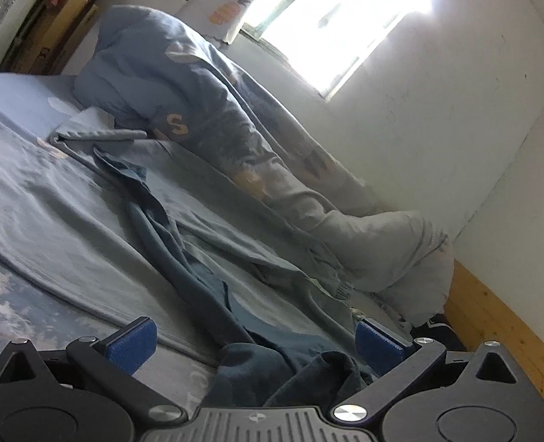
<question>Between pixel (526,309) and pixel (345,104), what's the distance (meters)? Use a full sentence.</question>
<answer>As the crow flies, pixel (526,309) to pixel (345,104) is 1.274 m.</answer>
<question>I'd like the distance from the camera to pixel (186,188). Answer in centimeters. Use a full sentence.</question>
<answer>The depth of pixel (186,188) is 62.2 cm.</answer>
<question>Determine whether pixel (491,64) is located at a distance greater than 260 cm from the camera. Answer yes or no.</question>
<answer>No.</answer>
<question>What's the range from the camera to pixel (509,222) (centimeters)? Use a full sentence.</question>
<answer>In camera coordinates, pixel (509,222) has a depth of 137.3 cm.</answer>
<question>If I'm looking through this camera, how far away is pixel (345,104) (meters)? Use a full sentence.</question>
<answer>Pixel (345,104) lies at roughly 1.336 m from the camera.</answer>
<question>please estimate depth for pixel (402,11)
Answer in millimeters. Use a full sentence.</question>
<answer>Pixel (402,11) sits 1221 mm from the camera.</answer>
